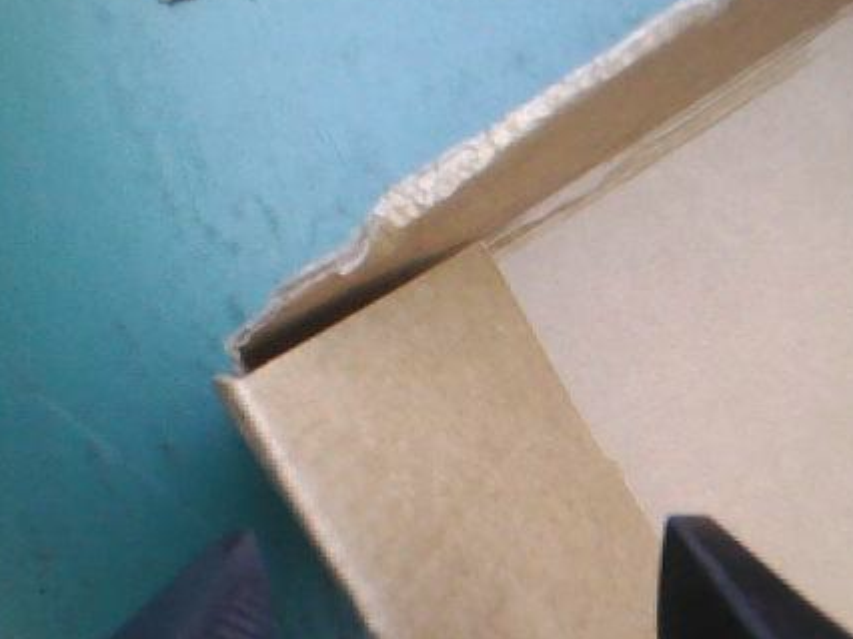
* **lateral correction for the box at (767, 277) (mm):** right: 84
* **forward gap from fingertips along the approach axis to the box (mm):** 152
